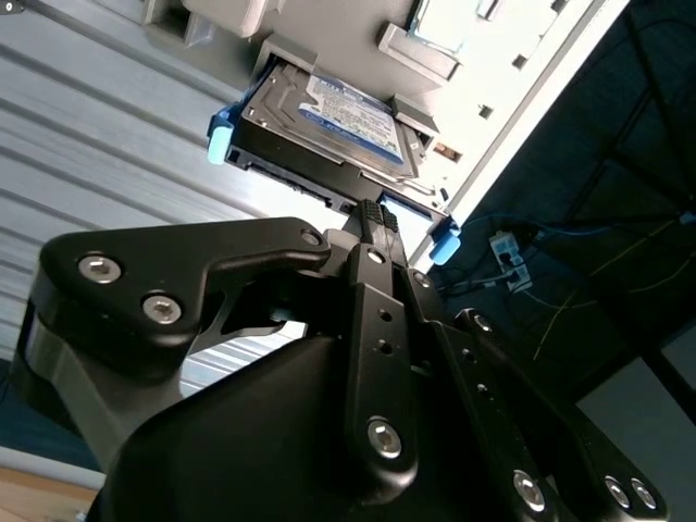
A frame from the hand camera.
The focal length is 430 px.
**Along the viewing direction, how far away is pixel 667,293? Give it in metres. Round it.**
1.42 metres

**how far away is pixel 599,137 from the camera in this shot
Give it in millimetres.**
1152 millimetres

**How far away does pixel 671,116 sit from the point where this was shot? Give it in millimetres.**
1122 millimetres

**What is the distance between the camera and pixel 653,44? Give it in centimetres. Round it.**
103 centimetres

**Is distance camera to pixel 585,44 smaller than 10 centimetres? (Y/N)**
N

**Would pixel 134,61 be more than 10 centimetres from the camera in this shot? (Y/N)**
Y

